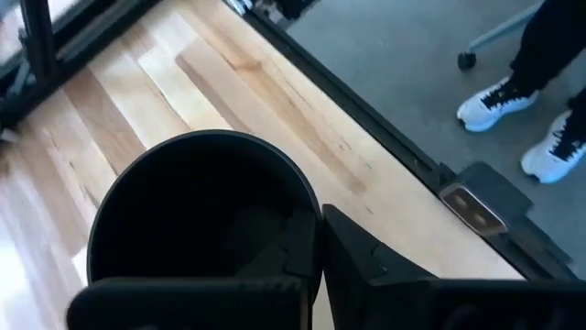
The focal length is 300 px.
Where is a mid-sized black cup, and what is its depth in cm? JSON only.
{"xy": [204, 200], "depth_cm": 14.5}
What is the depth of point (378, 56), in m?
1.290
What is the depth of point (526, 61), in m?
0.947
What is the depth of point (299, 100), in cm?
30.7
